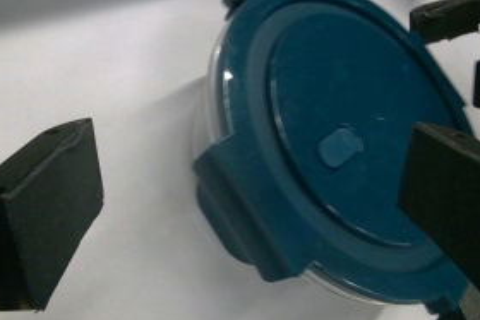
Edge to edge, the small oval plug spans 0.011 m.
